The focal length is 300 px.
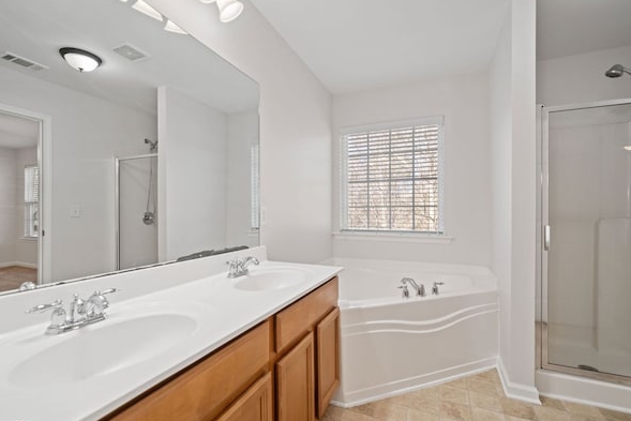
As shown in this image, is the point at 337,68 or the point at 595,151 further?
the point at 337,68

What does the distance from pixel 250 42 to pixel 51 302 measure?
1783 millimetres

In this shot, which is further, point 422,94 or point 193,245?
point 422,94

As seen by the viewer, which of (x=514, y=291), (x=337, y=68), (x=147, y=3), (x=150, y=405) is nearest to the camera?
(x=150, y=405)

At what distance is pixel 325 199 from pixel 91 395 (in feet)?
9.17

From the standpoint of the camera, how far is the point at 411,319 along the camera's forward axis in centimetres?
201

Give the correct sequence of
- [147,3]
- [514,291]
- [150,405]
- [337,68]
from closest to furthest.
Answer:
[150,405], [147,3], [514,291], [337,68]

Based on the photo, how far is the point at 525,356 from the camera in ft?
6.31

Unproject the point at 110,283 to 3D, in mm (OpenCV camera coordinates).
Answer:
(-747, 267, 1073)

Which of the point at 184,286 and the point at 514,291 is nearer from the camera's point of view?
the point at 184,286

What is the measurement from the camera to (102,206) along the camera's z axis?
1092 mm

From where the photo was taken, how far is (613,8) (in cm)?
207

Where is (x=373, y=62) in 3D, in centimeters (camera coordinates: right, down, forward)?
(52, -134, 278)

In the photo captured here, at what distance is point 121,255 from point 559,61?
3.63 meters

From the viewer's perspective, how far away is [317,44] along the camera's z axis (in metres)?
2.47

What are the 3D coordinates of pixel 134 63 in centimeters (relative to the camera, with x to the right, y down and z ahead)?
(-75, -61, 124)

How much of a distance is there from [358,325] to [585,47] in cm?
291

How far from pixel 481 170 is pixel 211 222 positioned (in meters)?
2.55

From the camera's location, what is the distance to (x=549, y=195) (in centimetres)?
208

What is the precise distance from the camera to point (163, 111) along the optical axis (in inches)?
53.6

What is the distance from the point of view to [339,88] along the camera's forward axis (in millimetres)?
3294

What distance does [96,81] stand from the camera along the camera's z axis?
1088 millimetres

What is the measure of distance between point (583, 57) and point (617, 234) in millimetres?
1596
